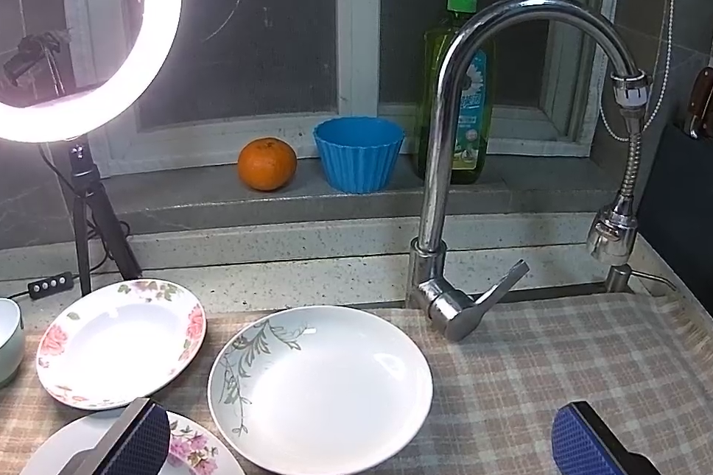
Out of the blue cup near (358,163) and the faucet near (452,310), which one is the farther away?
the blue cup
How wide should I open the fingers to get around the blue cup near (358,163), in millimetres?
92 mm
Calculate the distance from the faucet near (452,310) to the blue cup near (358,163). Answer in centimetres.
21.6 cm
